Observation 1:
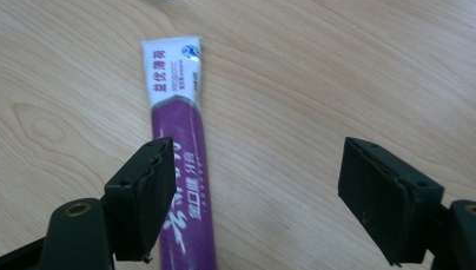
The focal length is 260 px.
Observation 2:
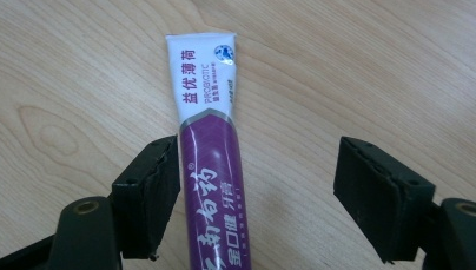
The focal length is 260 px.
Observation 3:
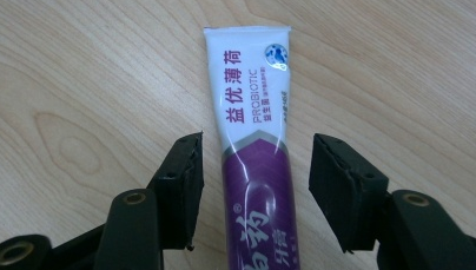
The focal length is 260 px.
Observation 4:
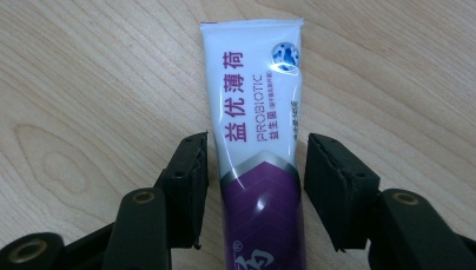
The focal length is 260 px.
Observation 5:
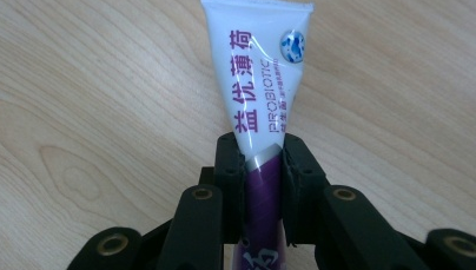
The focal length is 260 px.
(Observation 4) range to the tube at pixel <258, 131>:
3.8 in.
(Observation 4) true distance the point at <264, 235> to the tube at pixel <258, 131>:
1.5 in.
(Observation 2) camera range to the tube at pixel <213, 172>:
4.9 in.
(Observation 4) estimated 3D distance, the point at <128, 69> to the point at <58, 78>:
1.3 in.
